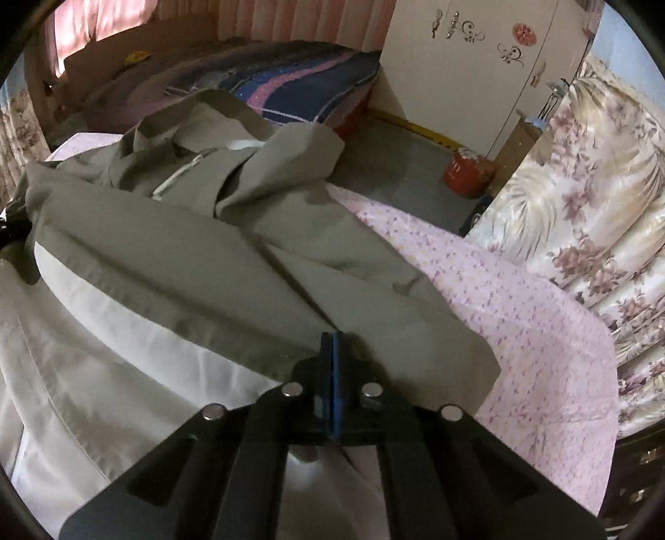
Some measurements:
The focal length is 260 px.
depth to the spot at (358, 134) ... 172.6 cm.
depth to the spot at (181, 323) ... 10.9 cm.
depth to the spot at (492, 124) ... 161.7 cm.
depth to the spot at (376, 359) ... 11.2 cm.
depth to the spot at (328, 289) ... 13.0 cm.
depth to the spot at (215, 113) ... 20.9 cm.
